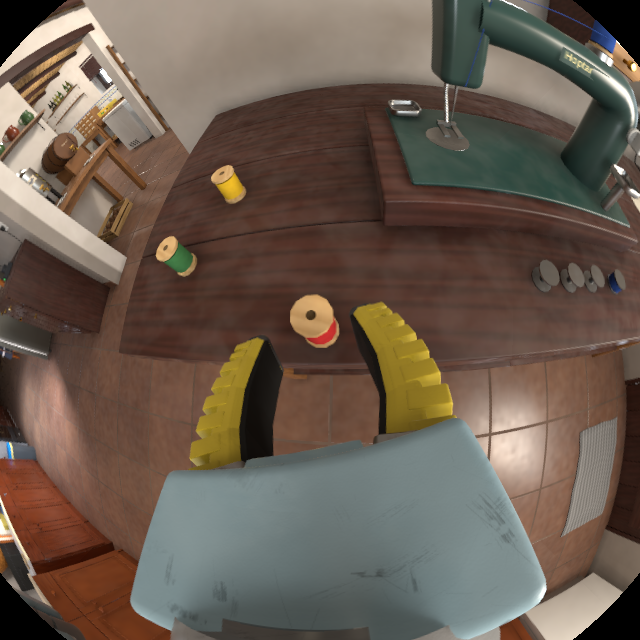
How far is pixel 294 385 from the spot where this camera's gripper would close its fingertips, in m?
0.891

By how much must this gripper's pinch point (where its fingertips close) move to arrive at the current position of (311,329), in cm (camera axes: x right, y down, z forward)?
(-0.3, -0.8, 3.4)

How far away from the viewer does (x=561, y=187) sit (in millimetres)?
165

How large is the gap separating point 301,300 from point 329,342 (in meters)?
0.049

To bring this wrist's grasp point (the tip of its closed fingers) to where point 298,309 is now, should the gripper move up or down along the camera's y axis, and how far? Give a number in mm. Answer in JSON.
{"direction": "up", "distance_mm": 23}

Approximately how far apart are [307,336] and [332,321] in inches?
0.82

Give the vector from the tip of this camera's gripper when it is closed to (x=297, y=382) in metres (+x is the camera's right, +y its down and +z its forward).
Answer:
(-0.090, 0.243, 0.849)

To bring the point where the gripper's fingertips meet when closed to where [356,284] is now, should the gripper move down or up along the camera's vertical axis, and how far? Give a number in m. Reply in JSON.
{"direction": "up", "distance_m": 0.048}

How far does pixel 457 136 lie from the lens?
19.2 centimetres

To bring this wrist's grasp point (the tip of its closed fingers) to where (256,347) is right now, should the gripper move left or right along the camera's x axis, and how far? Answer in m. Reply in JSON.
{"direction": "left", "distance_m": 0.031}

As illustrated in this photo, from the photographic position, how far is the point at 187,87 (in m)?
0.342

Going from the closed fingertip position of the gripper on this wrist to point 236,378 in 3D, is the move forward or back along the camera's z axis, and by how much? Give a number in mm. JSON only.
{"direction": "back", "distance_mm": 35}

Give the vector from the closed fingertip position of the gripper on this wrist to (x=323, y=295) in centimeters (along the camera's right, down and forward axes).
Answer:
(0.6, -3.8, 8.8)

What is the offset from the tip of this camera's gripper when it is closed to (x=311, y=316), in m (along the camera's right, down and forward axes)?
(-0.003, -0.018, 0.050)

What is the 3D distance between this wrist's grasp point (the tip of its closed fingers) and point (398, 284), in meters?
0.118

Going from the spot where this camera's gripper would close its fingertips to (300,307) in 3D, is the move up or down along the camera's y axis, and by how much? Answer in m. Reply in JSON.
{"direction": "up", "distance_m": 0.024}

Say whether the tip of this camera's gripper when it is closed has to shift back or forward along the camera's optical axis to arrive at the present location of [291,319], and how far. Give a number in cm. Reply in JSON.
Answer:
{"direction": "forward", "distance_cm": 3.9}

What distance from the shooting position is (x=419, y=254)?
222mm

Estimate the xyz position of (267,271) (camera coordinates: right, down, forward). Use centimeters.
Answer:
(-5.4, -5.0, 24.7)
